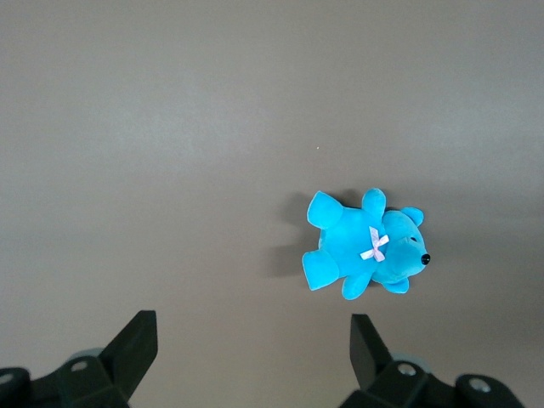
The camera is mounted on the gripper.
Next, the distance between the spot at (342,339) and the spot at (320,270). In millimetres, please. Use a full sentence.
The segment joining the spot at (342,339) and the spot at (320,270) has a length of 192 millimeters.

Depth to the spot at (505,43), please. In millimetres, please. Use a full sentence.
Looking through the camera, the spot at (505,43) is about 494 millimeters away.

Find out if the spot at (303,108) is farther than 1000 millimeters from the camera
No.

